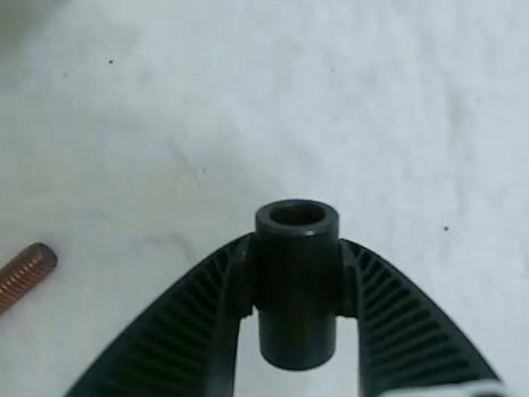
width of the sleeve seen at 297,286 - 0.021 metres
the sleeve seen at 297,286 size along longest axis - 0.041 metres
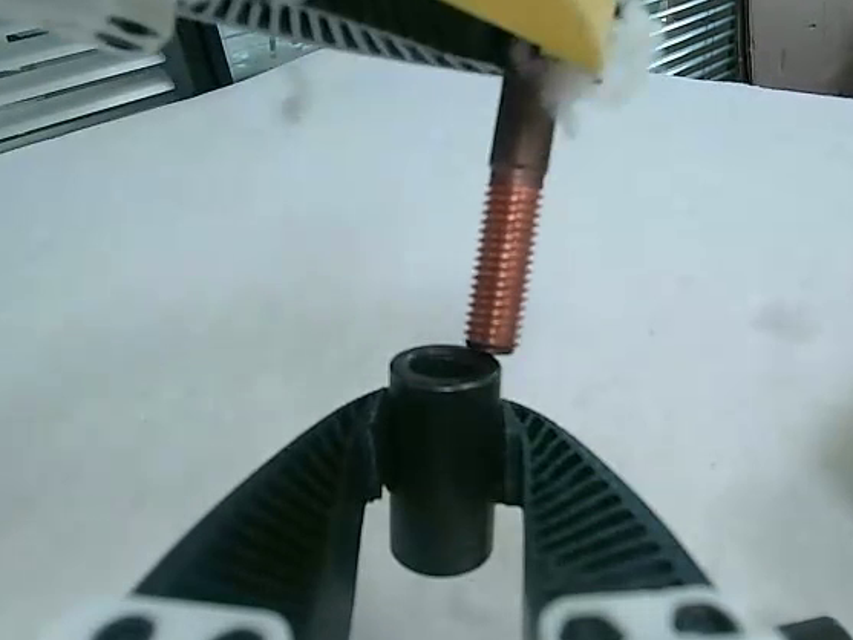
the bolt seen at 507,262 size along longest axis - 0.045 metres
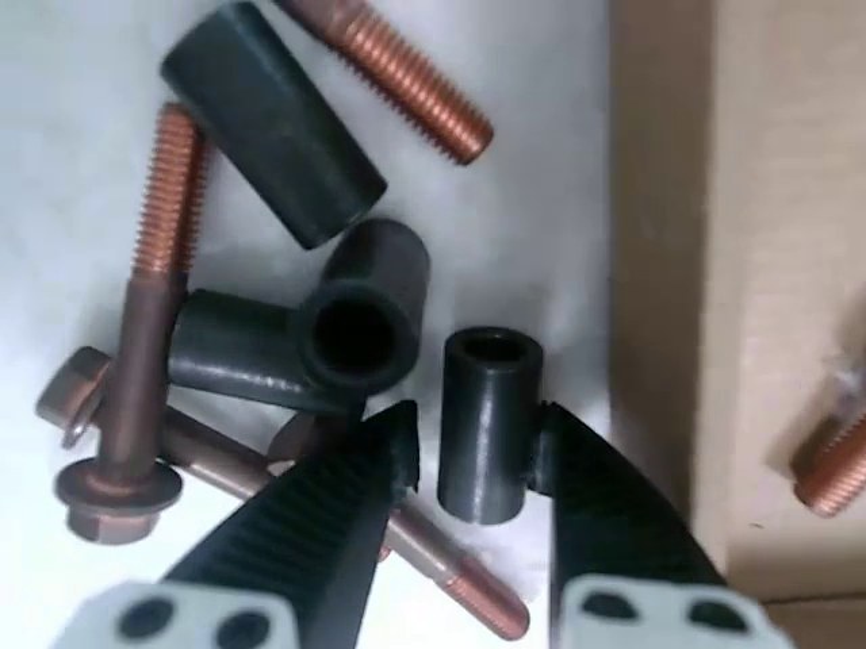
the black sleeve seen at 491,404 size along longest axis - 0.036 metres
